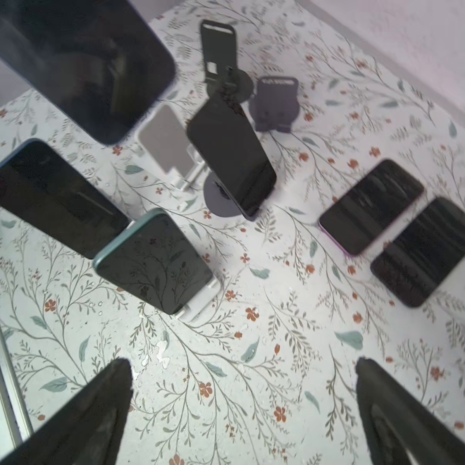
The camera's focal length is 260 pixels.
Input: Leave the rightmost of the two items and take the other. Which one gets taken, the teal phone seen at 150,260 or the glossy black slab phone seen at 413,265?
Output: The teal phone.
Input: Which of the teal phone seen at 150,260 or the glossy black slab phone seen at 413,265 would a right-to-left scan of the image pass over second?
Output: The teal phone.
